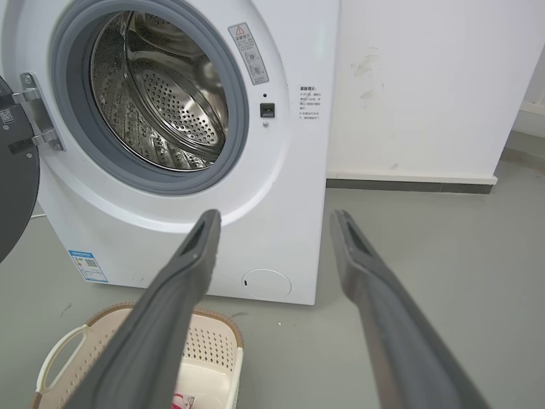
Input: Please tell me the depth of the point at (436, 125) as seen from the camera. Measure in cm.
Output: Maybe 96 cm.
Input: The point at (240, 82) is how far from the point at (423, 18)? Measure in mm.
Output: Best guess: 709 mm.
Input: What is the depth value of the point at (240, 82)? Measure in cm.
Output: The camera is 42 cm from the point at (240, 82).
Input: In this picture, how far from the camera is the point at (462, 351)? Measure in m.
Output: The camera is 0.58 m from the point at (462, 351).
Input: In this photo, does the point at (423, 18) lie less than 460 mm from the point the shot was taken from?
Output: no
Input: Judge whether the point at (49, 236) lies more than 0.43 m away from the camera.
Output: yes
